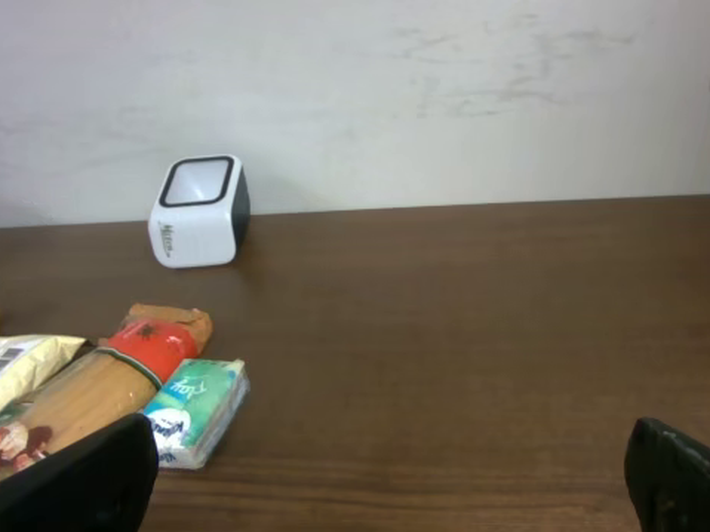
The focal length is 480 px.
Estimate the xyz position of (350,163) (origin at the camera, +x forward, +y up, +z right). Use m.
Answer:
(0.613, 0.130, -0.005)

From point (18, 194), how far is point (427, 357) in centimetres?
63.5

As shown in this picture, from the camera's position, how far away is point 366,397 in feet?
1.122

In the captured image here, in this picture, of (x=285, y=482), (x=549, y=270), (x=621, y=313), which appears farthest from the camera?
(x=549, y=270)

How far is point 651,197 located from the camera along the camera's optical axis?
58.3cm

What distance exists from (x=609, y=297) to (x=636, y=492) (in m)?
0.368

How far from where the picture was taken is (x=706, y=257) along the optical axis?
45.0 cm

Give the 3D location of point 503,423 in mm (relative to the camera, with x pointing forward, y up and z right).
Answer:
(307, -102, 97)

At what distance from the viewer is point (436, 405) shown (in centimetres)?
32.8

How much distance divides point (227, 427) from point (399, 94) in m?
0.410

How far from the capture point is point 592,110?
543mm

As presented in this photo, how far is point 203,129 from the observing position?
2.013 feet

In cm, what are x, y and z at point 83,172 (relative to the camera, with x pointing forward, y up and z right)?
(66.4, 12.5, -36.0)

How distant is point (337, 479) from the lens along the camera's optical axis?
11.29 inches

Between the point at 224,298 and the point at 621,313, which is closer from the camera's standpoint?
the point at 621,313

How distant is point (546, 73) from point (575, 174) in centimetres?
13.1

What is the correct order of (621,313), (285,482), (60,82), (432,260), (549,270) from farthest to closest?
(60,82) → (432,260) → (549,270) → (621,313) → (285,482)

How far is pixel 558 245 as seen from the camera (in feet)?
1.650

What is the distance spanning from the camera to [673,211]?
54.4 cm

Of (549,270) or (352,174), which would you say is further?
(352,174)

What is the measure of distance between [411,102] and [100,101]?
38.3 centimetres

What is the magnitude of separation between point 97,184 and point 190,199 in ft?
0.699

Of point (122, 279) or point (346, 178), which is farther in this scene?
point (346, 178)
